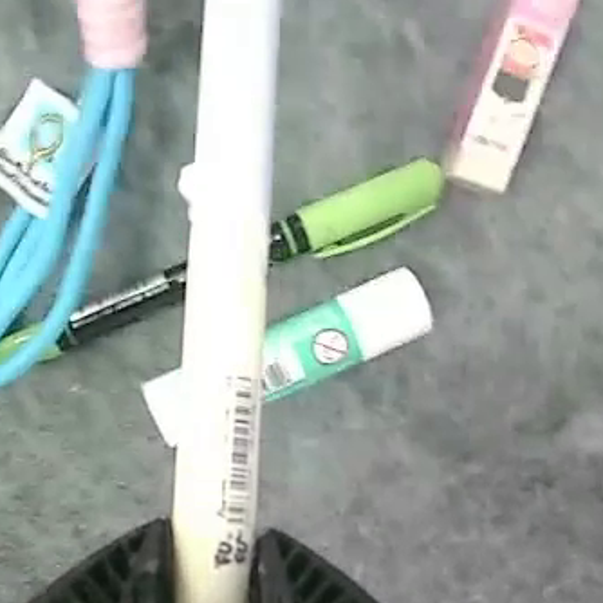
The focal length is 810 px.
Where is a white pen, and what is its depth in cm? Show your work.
Pixel: (224, 315)
Opposite edges: (184, 349), (263, 353)
Size in the image = √((263 - 184)² + (353 - 349)²) = 79 px
Actual size ≈ 1.3 cm
Distance from the camera = focal length × actual size / size in the image = 810 × 1.3 / 79 = 13.3 cm
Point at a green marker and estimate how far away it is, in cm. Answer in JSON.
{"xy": [306, 233], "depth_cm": 22.3}
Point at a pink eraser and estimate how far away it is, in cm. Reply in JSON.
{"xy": [513, 82], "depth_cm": 22.0}
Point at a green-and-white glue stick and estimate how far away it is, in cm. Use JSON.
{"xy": [333, 338], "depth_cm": 22.1}
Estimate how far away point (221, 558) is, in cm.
13.5
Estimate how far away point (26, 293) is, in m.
0.221
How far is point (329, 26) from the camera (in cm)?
22.4
